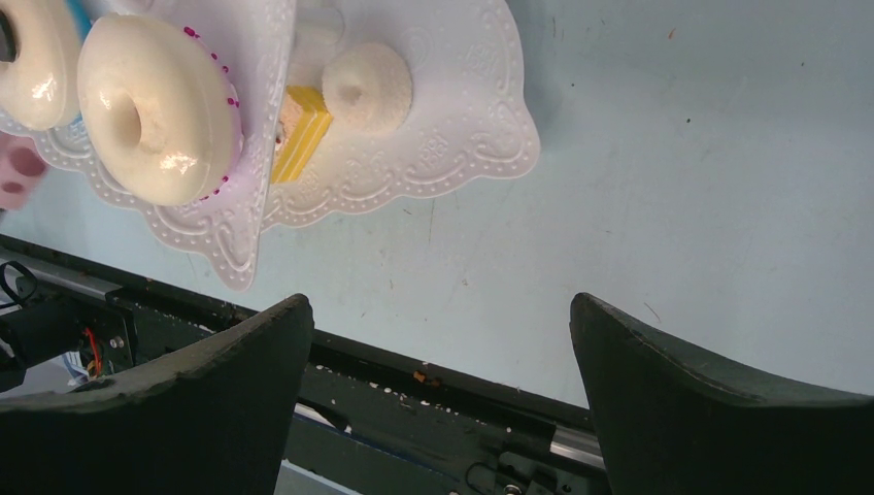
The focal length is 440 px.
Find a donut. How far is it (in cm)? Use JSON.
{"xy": [159, 102], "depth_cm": 14.5}
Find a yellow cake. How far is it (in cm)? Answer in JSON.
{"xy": [304, 118], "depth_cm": 28.3}
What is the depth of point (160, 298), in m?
0.46
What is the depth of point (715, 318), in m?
0.26
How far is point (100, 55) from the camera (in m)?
0.15
